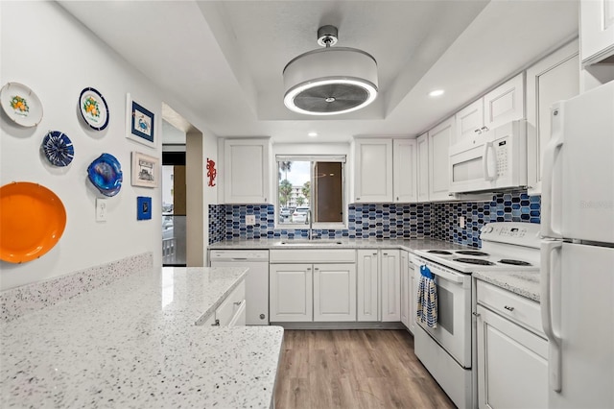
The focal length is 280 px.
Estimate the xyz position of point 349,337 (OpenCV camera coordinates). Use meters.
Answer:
(0.43, 1.34, 2.84)

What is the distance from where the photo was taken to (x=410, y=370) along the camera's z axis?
2.24 meters

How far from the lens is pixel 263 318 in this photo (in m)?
2.95

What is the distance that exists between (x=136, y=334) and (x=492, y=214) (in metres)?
2.68

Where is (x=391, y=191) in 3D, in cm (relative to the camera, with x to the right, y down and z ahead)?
(99, -15, 329)

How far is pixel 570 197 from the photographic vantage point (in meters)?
0.98

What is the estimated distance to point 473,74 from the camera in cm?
179

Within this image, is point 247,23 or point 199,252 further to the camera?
point 199,252

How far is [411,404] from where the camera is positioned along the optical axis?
1.85m

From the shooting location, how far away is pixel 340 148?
3.66 meters

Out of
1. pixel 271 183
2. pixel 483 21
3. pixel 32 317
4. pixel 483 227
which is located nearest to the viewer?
pixel 32 317

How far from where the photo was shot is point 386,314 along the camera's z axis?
296cm

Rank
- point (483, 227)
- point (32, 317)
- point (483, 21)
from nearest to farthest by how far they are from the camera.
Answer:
point (32, 317) < point (483, 21) < point (483, 227)

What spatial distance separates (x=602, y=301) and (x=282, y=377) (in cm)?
197

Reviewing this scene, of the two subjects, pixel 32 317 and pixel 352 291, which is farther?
pixel 352 291

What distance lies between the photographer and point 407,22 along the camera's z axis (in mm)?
1683

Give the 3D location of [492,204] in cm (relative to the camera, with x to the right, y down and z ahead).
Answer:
(161, 0, 245)

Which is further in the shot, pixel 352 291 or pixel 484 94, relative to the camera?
pixel 352 291

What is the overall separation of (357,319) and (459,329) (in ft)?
4.34

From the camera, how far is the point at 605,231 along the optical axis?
2.85ft

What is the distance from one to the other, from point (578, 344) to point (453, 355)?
1.03 m

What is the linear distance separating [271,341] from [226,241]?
274cm

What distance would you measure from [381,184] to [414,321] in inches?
59.2
